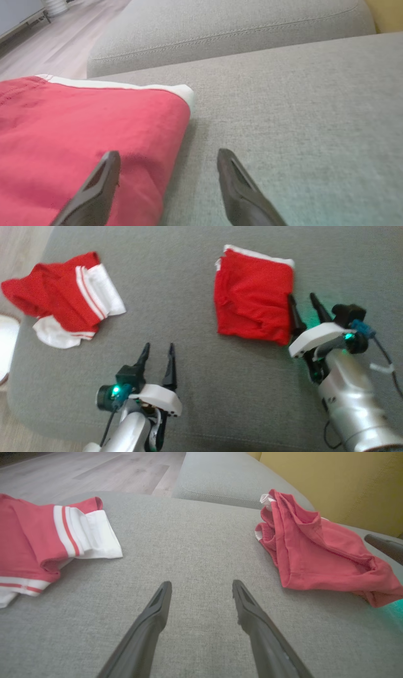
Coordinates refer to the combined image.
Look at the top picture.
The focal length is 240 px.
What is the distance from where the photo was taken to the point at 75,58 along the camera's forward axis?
153.3 cm

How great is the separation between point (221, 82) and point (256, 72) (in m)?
0.034

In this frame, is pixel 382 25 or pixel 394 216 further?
pixel 382 25

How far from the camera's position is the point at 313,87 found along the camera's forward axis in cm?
19.6

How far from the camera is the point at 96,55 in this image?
0.503 metres

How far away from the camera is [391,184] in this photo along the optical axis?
122 millimetres

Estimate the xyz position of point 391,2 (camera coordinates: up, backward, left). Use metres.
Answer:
(0.172, -0.428, -0.294)

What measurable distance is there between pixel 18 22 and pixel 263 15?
2759 mm

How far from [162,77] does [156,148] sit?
158mm

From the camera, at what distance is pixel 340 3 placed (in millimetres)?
434

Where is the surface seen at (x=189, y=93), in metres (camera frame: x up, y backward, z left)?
(0.014, -0.175, 0.009)

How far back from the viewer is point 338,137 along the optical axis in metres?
0.151

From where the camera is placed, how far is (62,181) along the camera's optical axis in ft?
0.310

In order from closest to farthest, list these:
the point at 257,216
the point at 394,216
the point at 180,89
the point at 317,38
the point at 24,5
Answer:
1. the point at 257,216
2. the point at 394,216
3. the point at 180,89
4. the point at 317,38
5. the point at 24,5

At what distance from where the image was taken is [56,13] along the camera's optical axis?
9.522 ft

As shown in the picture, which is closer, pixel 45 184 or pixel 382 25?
pixel 45 184

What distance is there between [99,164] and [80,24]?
254.6cm
